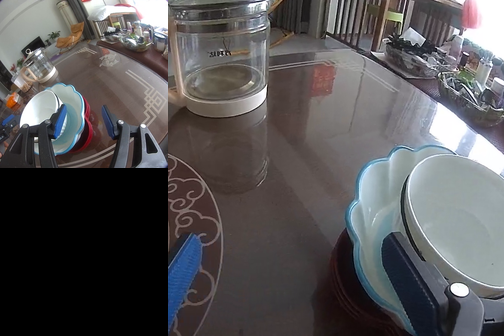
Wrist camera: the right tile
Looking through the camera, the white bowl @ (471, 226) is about 175mm away.
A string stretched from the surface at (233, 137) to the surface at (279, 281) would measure 208mm.
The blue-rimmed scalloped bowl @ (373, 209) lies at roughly 178mm from the camera.
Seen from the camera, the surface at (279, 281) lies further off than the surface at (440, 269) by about 90mm.
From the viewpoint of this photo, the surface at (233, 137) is 337mm away.
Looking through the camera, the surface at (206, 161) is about 296mm away.
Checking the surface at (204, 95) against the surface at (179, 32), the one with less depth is the surface at (179, 32).
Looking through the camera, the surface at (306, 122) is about 391mm away.
